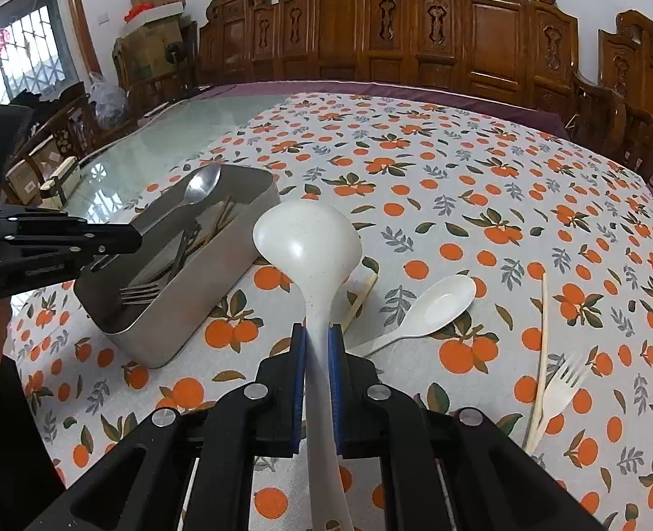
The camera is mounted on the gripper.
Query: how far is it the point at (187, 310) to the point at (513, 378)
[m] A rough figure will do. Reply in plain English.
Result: About 0.25 m.
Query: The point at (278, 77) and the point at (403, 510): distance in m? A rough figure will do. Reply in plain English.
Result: About 1.69 m.
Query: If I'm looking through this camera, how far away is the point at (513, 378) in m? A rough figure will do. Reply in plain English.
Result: Roughly 0.17 m from the viewpoint.
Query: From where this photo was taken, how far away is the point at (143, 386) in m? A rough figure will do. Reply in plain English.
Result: Somewhere near 0.19 m.
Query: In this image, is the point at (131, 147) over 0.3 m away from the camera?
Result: Yes
